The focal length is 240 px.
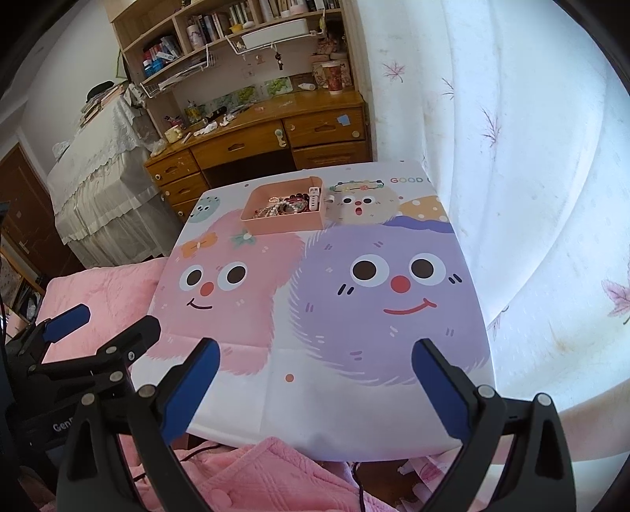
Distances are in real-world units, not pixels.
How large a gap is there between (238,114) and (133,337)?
1.30 meters

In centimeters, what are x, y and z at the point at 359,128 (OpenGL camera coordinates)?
(18.5, 61.0, -88.8)

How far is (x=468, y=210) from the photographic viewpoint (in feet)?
1.08

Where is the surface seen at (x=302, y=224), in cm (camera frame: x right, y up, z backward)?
(-2.7, 9.4, -48.2)

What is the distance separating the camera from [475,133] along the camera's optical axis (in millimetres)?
237

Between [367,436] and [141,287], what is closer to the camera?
[367,436]

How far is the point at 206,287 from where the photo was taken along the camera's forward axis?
0.46 meters

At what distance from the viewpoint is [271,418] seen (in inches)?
11.64

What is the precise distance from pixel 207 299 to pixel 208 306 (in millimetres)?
18

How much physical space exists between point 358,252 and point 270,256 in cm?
17.3

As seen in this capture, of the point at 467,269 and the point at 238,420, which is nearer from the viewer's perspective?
the point at 238,420

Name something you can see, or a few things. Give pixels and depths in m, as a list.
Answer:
- white watch (313, 196): 0.473 m
- table (335, 410): 0.290 m
- pink tray (288, 225): 0.489 m

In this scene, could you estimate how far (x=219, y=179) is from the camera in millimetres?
1235

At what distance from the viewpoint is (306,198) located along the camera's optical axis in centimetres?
53.7

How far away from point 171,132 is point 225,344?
4.197 feet

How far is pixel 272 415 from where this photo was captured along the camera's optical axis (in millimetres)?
298

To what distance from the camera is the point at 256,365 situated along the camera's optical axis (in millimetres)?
348

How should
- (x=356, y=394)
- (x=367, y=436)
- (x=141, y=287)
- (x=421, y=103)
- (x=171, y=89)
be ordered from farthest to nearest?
(x=171, y=89)
(x=141, y=287)
(x=421, y=103)
(x=356, y=394)
(x=367, y=436)
